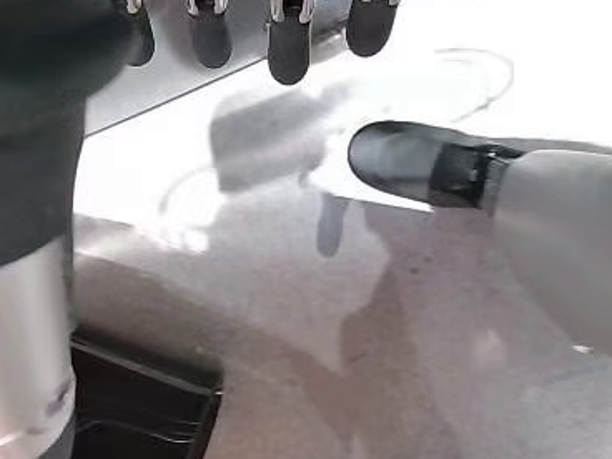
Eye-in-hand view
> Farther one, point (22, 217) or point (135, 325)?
Looks like point (135, 325).
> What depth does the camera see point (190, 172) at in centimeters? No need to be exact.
I'd say 54 cm.
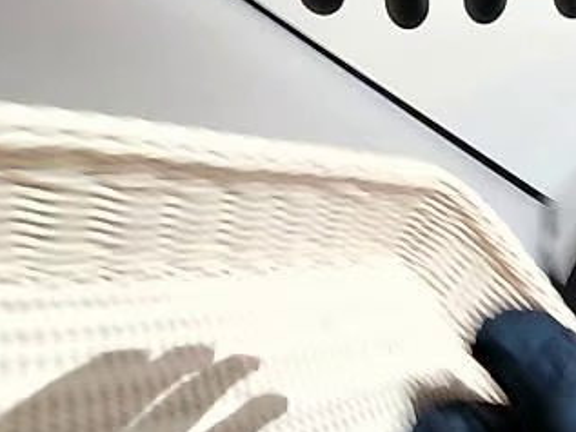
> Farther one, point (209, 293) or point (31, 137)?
Looks like point (209, 293).
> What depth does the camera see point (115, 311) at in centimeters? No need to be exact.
I'd say 30 cm.
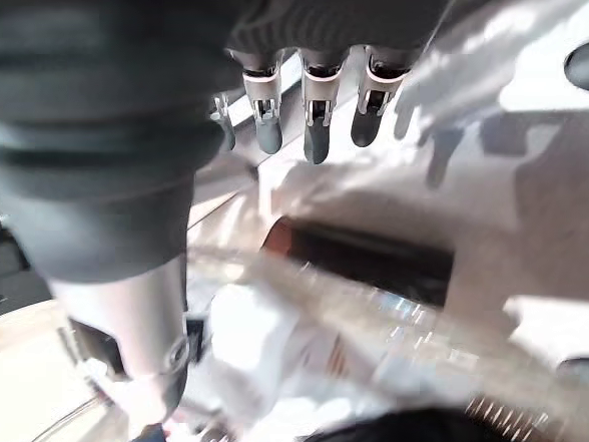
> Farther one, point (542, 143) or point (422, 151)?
Looks like point (422, 151).
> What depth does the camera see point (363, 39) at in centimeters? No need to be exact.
I'd say 8 cm.
